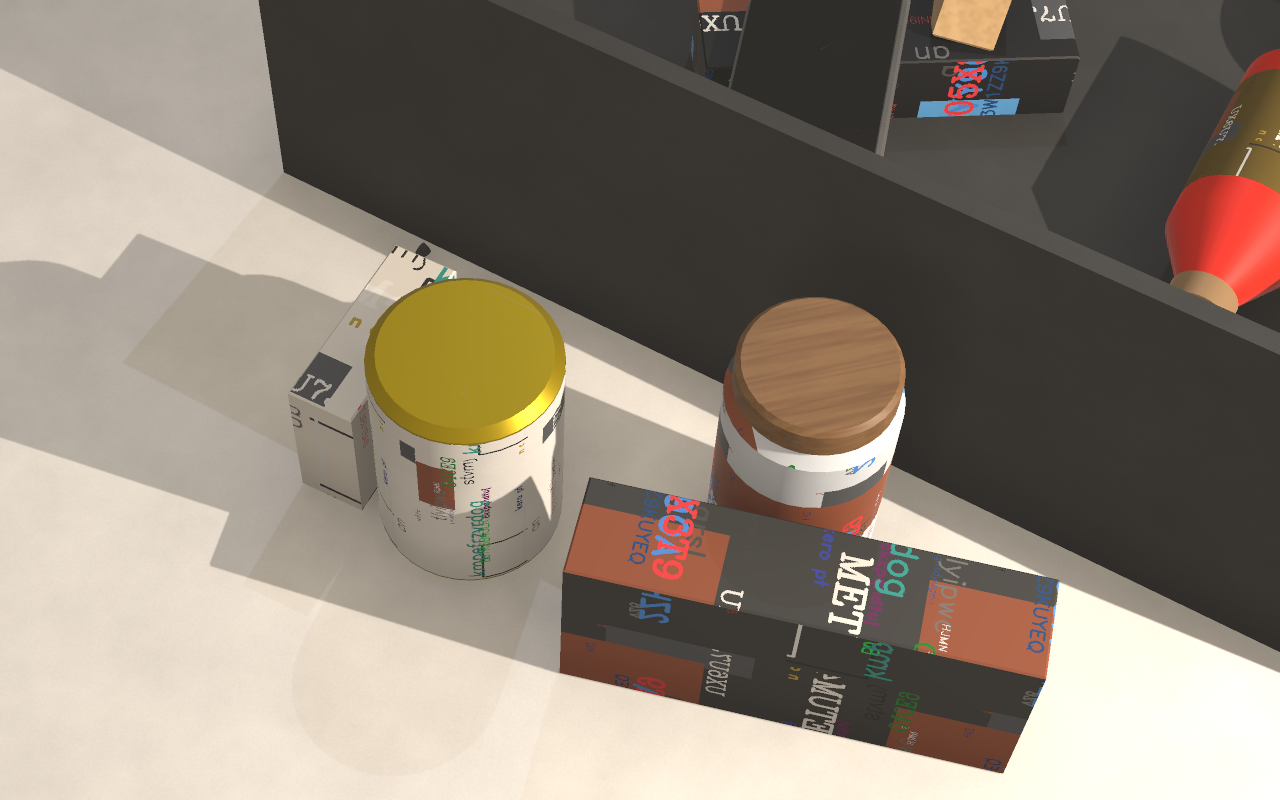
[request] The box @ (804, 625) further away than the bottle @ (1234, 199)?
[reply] nope
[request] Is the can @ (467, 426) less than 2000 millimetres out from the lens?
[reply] yep
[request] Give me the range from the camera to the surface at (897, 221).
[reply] ~777 millimetres
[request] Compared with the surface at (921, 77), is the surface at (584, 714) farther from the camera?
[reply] nope
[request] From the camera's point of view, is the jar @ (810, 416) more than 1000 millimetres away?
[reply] nope
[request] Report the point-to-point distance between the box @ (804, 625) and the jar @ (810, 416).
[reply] ~75 millimetres
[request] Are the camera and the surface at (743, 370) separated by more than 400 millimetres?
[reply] yep
